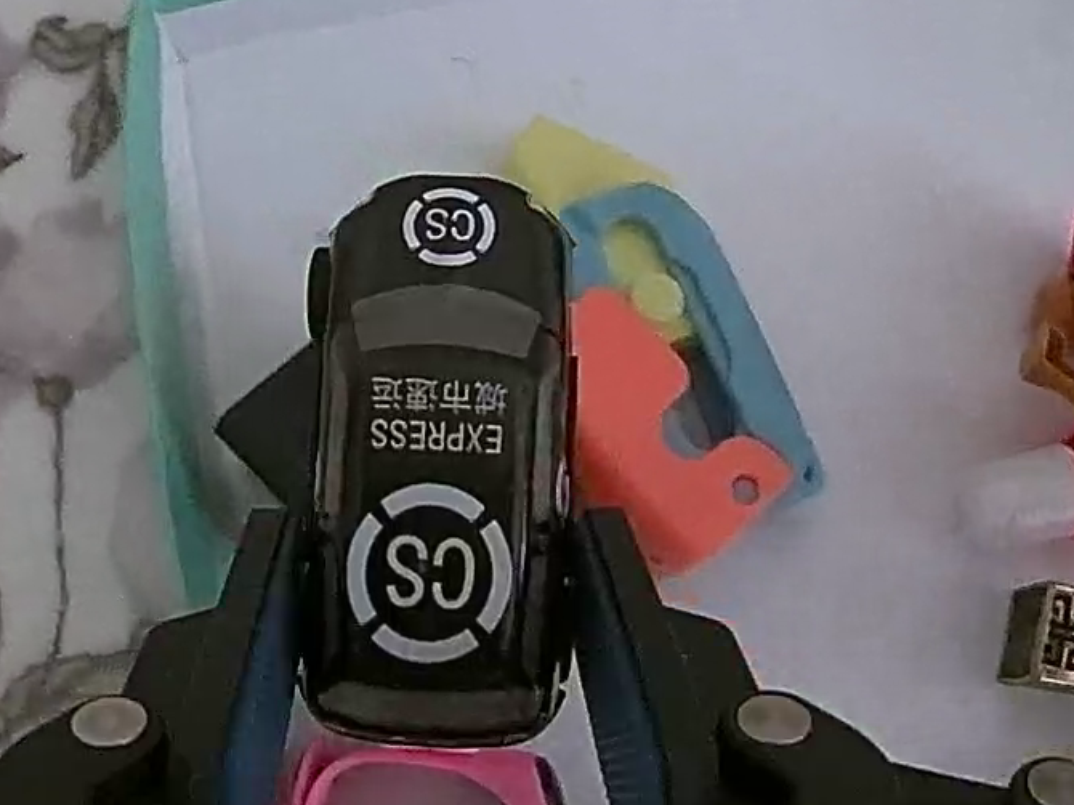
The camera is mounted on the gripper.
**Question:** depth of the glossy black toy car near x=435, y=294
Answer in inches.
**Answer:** Looks like 4 in.

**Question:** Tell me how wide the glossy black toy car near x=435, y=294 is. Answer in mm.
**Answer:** Approximately 28 mm.

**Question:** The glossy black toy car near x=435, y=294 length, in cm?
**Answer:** Around 7 cm, longest side.

